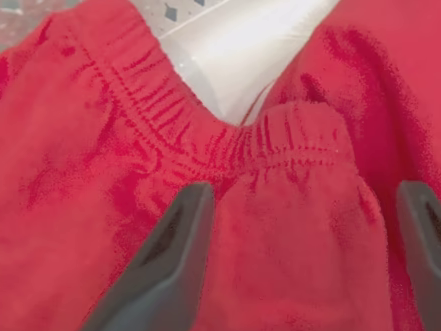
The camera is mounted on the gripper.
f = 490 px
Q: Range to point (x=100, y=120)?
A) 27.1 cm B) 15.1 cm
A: B
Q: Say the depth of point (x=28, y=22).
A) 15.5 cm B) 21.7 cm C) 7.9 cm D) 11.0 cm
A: A
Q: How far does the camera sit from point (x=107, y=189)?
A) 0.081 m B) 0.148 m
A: B
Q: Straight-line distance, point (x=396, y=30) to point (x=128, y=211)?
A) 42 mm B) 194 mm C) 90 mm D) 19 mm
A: C
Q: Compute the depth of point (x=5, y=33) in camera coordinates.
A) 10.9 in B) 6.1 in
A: B
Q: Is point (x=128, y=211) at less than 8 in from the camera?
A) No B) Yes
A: B
